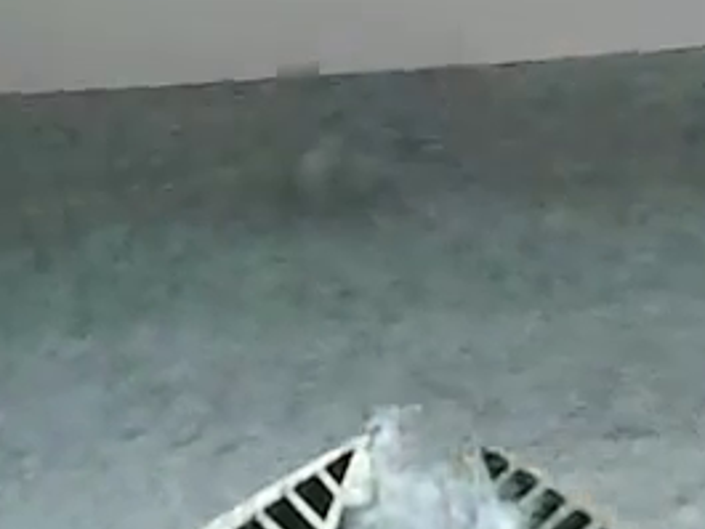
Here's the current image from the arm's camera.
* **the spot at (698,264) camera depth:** 42.0 centimeters.
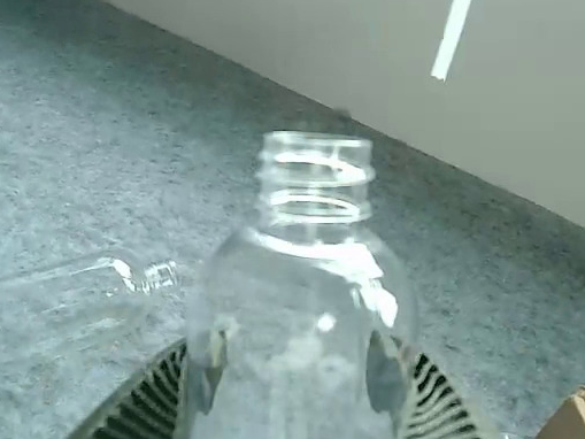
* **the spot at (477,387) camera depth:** 27.9 centimeters.
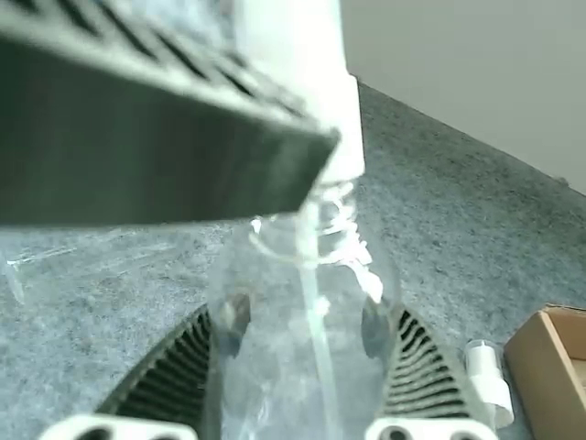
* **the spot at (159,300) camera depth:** 23.4 centimeters.
